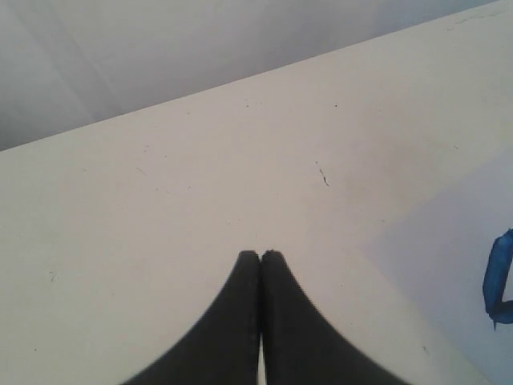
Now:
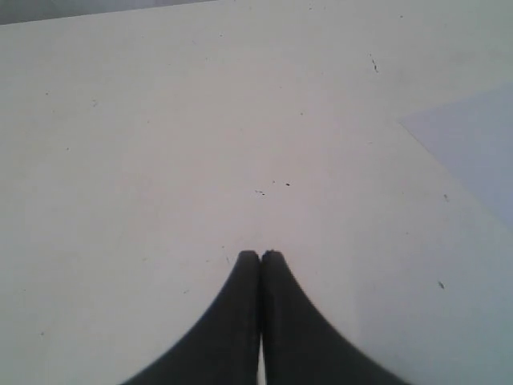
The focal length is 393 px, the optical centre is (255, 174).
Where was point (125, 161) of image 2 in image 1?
[108, 358]
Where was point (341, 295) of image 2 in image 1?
out of view
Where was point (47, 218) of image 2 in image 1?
out of view
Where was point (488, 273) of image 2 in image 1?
out of view
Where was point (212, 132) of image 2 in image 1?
[189, 299]
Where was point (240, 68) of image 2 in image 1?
[199, 202]
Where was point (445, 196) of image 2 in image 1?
[425, 353]
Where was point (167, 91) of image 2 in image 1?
[132, 246]
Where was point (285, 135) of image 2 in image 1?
hidden
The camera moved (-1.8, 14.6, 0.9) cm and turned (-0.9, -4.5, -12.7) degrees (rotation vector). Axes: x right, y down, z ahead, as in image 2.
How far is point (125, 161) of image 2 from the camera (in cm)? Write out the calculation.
Same point in image 1: (108, 358)
Lens distortion: small
With the camera's turn undone = (108, 358) rotated by (0.9, 4.5, 12.7) degrees = (108, 313)
Parallax in y = 313 - 161 = 152 px
Pixels from centre = 313 - 174 = 139 px
Depth = (focal length × move down - pixels from centre × move ahead) / parallax = (393 × 14.6 - 139 × 0.9) / 152 = (5737.8 - 125.1) / 152 = 5612.7 / 152 = 36.9 cm
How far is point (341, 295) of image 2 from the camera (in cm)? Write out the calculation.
Same point in image 1: out of view, so can't triangulate
Depth by eye ≈ 24.4 cm
